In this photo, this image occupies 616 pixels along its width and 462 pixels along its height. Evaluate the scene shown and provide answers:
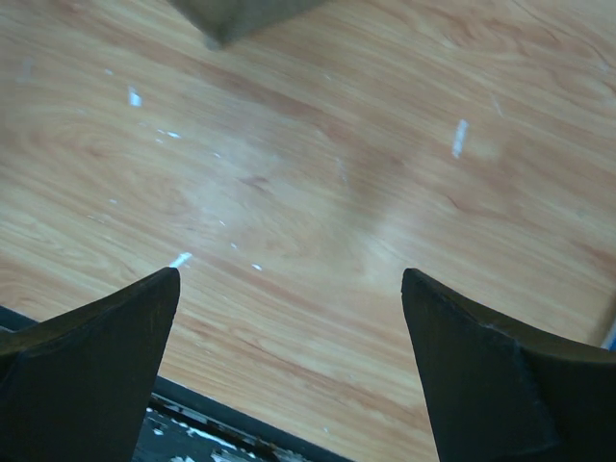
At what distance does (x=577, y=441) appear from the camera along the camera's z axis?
0.058 meters

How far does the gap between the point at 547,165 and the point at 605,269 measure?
0.313ft

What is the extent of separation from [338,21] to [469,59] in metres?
0.098

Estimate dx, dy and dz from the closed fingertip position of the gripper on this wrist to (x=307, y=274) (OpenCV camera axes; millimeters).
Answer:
(8, 19, 161)

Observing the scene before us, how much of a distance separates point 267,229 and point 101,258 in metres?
0.150

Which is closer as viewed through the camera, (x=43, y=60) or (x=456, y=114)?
(x=456, y=114)

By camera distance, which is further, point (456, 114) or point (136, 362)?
point (456, 114)

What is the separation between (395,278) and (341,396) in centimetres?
11.8

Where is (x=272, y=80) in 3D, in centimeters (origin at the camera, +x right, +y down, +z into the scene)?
(-2.4, -11.2, 28.1)

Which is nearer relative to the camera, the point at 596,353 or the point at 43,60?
the point at 596,353

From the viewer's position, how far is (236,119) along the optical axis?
29.0 centimetres

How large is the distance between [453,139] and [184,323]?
270 mm

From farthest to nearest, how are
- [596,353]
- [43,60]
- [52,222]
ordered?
1. [52,222]
2. [43,60]
3. [596,353]

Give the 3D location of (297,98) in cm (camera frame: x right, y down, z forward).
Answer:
(-0.6, -9.8, 28.2)

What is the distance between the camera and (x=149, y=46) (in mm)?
284

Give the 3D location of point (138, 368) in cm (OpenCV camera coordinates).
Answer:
(-5.2, 4.3, 11.5)

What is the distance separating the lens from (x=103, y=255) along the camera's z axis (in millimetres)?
323

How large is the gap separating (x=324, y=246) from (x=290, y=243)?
2.8cm

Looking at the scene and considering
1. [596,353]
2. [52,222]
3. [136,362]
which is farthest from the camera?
[52,222]

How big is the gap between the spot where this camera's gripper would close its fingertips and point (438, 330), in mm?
61

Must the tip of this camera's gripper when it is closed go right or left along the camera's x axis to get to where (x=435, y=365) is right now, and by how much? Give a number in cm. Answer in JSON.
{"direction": "right", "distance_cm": 4.6}

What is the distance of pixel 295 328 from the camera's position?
32.1 centimetres

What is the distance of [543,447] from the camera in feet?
0.216

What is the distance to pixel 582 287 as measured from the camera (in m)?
0.291

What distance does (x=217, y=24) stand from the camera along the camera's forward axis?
0.904 feet

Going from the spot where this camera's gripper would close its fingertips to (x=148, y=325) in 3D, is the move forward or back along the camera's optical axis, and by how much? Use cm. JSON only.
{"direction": "back", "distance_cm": 2.6}

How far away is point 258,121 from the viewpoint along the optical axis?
288 mm
